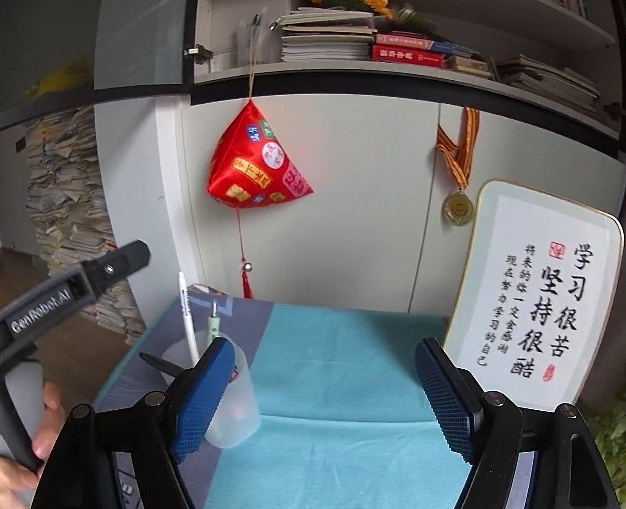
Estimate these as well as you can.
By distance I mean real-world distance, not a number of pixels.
Input: What's the length of the vector from the spot at pixel [558, 250] to the spot at pixel [274, 395]? Roughly is fine. Tell me briefly.
Output: It's about 339 millimetres.
Input: Which is the more distant of the spot at pixel [558, 250] and the spot at pixel [195, 410]? Tell me briefly.
Output: The spot at pixel [558, 250] is deeper.
Input: What distance is the spot at pixel [519, 79] from the camera at? Roughly is fine. Tell me briefly.
Output: 440 millimetres, roughly.
Input: Please give distance of the spot at pixel [436, 309] from the spot at pixel [195, 410]. Roughly is fine. Tell me briefly.
Output: The distance is about 638 millimetres.
Input: Determine whether the spot at pixel [332, 275] is located at a distance greater than 900 millimetres from the camera. Yes or no?
Output: no
